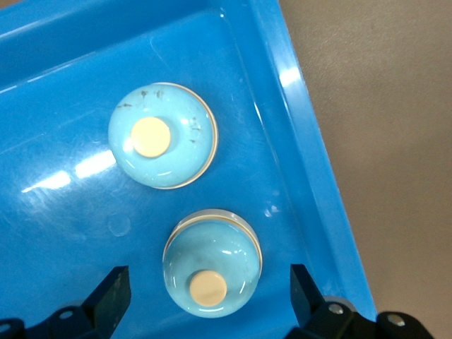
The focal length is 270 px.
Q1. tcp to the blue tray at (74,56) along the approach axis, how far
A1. 0.8 inches.

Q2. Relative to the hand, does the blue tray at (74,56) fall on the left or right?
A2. Left.

